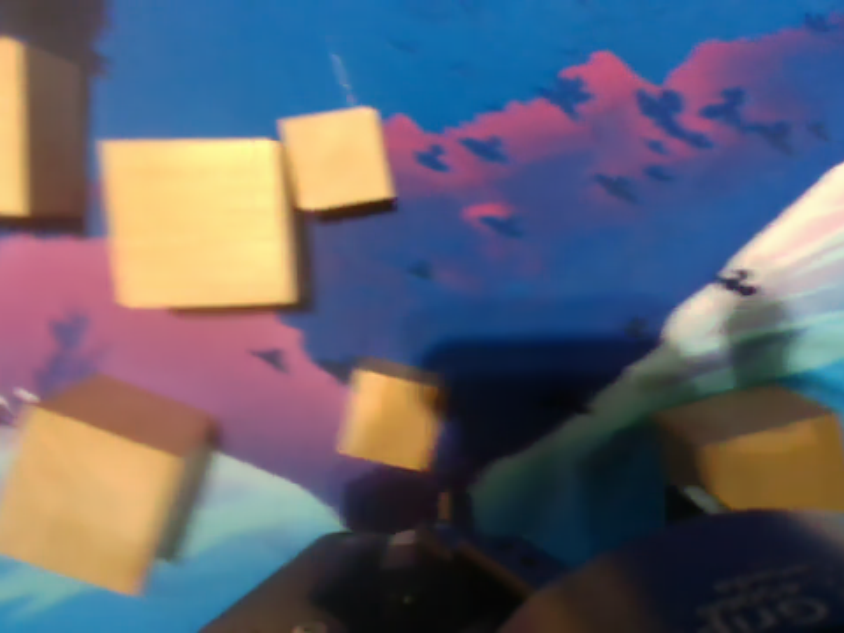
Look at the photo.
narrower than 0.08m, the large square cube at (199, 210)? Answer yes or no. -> yes
